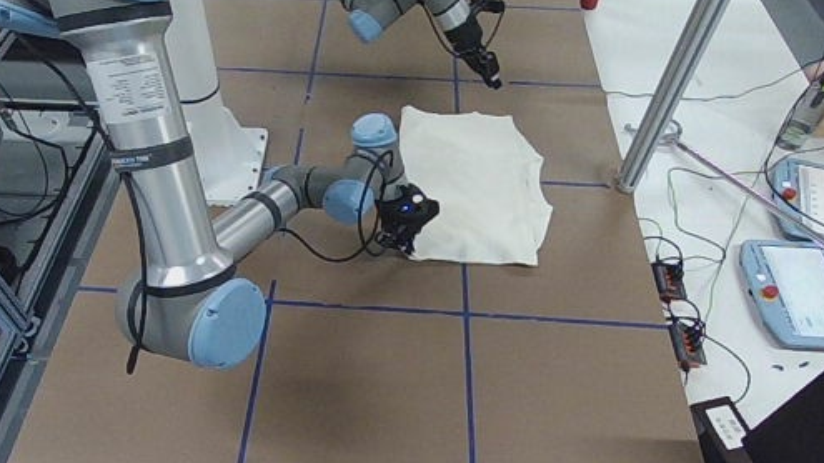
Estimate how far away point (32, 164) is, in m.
2.60
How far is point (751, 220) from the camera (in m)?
1.54
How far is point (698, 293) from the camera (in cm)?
140.2
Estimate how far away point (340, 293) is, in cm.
127.2
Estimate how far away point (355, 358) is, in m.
1.18
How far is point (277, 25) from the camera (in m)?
1.86
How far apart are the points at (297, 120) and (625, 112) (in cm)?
96.5
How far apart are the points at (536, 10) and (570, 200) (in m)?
0.86
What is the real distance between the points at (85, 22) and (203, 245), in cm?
25.3
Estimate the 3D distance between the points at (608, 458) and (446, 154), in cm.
81.0
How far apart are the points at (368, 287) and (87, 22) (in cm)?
77.4
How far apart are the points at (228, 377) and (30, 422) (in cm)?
35.7
